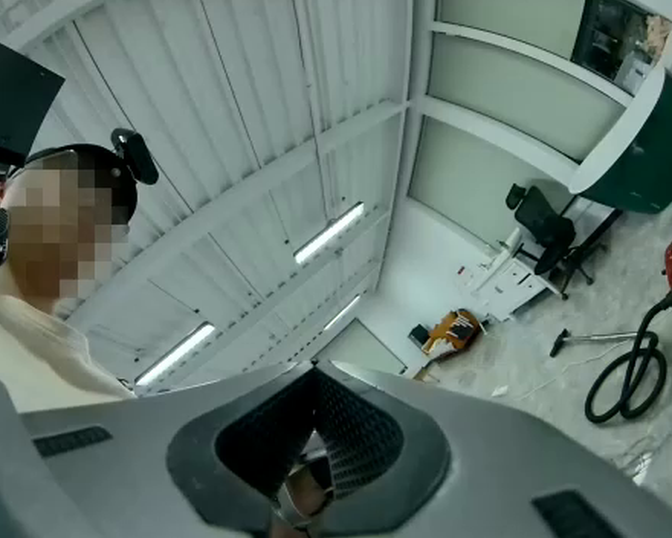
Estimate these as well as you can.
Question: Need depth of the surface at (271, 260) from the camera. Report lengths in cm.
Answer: About 287.1 cm

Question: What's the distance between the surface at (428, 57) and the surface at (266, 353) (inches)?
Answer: About 224.2 in

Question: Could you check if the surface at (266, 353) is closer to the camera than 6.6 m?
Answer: Yep

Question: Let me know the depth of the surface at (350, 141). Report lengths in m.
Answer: About 2.509 m

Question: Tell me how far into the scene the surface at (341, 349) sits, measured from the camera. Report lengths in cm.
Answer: About 649.2 cm

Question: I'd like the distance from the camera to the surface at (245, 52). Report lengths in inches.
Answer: About 45.1 in

